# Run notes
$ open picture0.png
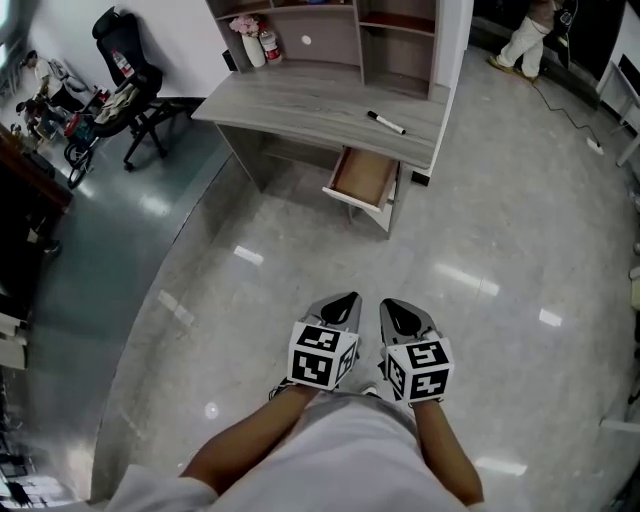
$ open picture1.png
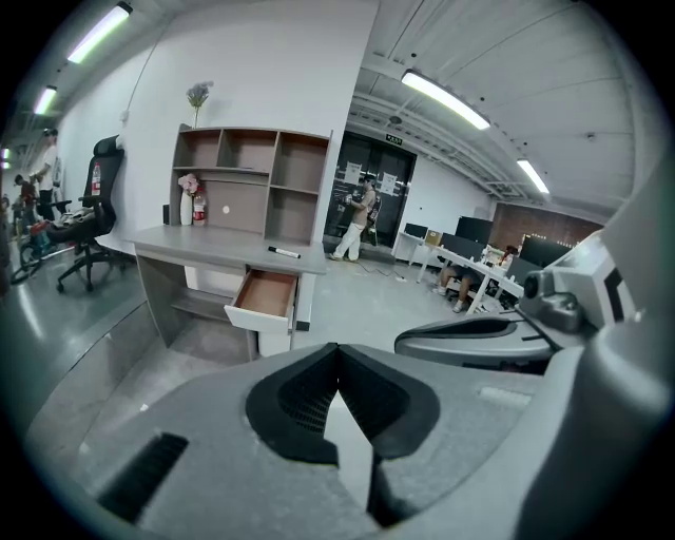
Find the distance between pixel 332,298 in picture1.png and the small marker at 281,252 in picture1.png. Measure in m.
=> 1.19m.
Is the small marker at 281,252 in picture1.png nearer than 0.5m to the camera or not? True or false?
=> False.
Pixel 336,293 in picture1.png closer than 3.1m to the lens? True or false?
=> True.
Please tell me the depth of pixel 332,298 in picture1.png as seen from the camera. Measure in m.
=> 1.73m.
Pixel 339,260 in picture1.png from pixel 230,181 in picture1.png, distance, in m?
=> 2.33m.
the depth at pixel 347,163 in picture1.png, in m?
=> 3.20m.
